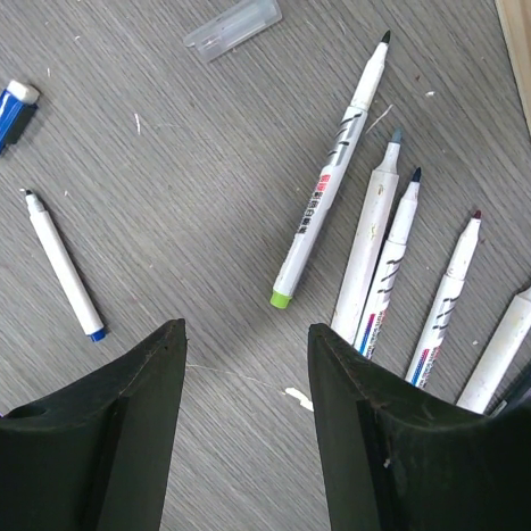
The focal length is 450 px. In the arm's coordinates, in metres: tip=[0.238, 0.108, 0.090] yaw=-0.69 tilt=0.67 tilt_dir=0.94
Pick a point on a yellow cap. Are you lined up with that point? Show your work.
Yellow cap: at (279, 300)
Spot straight below the gripper: (256, 280)
Offset right in the image ≈ 0.011 m
Offset up in the image ≈ -0.009 m
Image right, in the arm's axes = (cos(yaw), sin(yaw)) = (cos(-0.69), sin(-0.69)) = (0.771, -0.637)
Image up, in the arm's axes = (-sin(yaw), cos(yaw)) = (0.637, 0.771)
Move = offset right * image right + offset up * image up = 0.011 * (0.771, -0.637) + (-0.009) * (0.637, 0.771) = (0.003, -0.014) m
Target = tip + move = (0.238, 0.108) + (0.003, -0.014) = (0.241, 0.094) m
Distance to move = sqrt(0.003^2 + (-0.014)^2) = 0.014 m
Lined up (within 0.02 m)? 0.014 < 0.02, so yes
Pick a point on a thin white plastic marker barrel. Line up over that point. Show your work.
Thin white plastic marker barrel: at (520, 317)
Spot straight below the gripper: (256, 280)
Offset right in the image ≈ 0.128 m
Offset up in the image ≈ -0.015 m
Image right, in the arm's axes = (cos(yaw), sin(yaw)) = (cos(-0.69), sin(-0.69)) = (0.771, -0.637)
Image up, in the arm's axes = (-sin(yaw), cos(yaw)) = (0.637, 0.771)
Move = offset right * image right + offset up * image up = 0.128 * (0.771, -0.637) + (-0.015) * (0.637, 0.771) = (0.089, -0.093) m
Target = tip + move = (0.238, 0.108) + (0.089, -0.093) = (0.327, 0.015) m
Distance to move = sqrt(0.089^2 + (-0.093)^2) = 0.129 m
Already lined up (within 0.02 m)? 0.129 >= 0.02, so no
